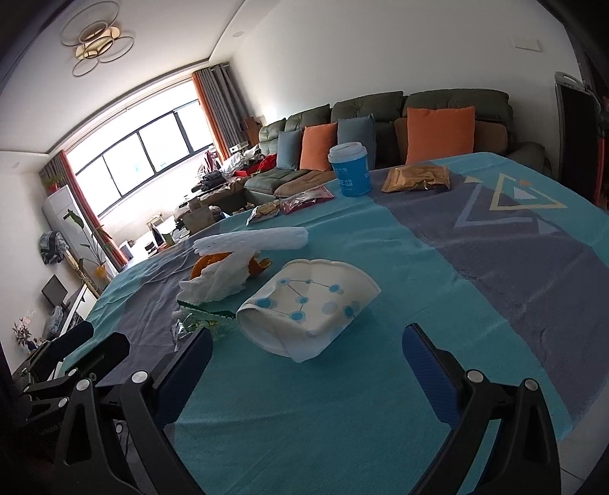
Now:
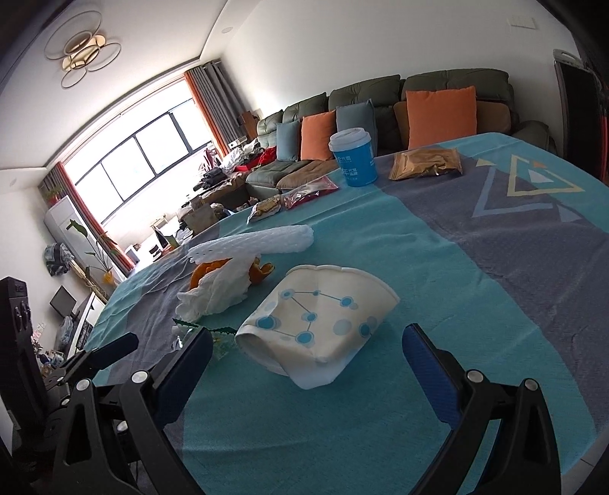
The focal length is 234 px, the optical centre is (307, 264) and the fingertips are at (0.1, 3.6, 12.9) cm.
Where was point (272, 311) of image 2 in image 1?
[270, 294]
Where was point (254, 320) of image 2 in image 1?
[253, 300]
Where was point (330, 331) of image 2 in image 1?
[319, 311]
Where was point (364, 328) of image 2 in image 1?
[348, 310]
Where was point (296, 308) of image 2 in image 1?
[290, 293]
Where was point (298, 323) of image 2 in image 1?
[292, 304]
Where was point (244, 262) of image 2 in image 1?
[244, 256]
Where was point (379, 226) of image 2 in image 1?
[368, 232]
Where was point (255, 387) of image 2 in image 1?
[249, 362]
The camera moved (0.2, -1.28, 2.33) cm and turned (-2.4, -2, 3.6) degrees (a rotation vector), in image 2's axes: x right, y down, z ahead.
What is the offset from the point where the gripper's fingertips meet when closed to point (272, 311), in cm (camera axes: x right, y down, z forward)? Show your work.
Same point in image 1: (270, 294)
Lens distortion: small
Without the rotation = (270, 294) rotated by (2.4, 2, -3.6) degrees = (280, 286)
Shift in y = 286 − 311 = -25 px
Pixels from centre = 286 − 264 = 22 px
Depth = (focal length × move down − pixels from centre × move ahead) ÷ shift = (234 × (-1.28) − 22 × 2.33) ÷ (-25) = (-299.52 − 51.26) ÷ (-25) = -350.78 ÷ (-25) = 14.0 cm
Right of the camera = (x − centre x) × depth ÷ focal length = (272 − 307) × 14.0 ÷ 234 = -2.1 cm
Down from the camera = (y − centre y) × depth ÷ focal length = (311 − 264) × 14.0 ÷ 234 = 2.8 cm
From the fingertips = (right, down, depth) − fingertips = (-2.1, 2.8, 14.0) − (0.1, 3.6, 12.9) = (-2.2, -0.8, 1.1) cm
Between the fingers? maybe
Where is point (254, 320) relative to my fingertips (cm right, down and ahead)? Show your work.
Same point in image 1: (253, 300)
Lens distortion: small
Without the rotation = (253, 300) rotated by (2.4, 2, -3.6) degrees = (264, 293)
Shift in y = 293 − 320 = -27 px
Pixels from centre = 293 − 264 = 29 px
Depth = (focal length × move down − pixels from centre × move ahead) ÷ shift = (234 × (-1.28) − 29 × 2.33) ÷ (-27) = (-299.52 − 67.57) ÷ (-27) = -367.09 ÷ (-27) = 13.6 cm
Right of the camera ≈ -3.2 cm
Down from the camera ≈ 3.4 cm
From the fingertips = (right, down, depth) − fingertips = (-3.2, 3.4, 13.6) − (0.1, 3.6, 12.9) = (-3.3, -0.2, 0.7) cm
Between the fingers? maybe
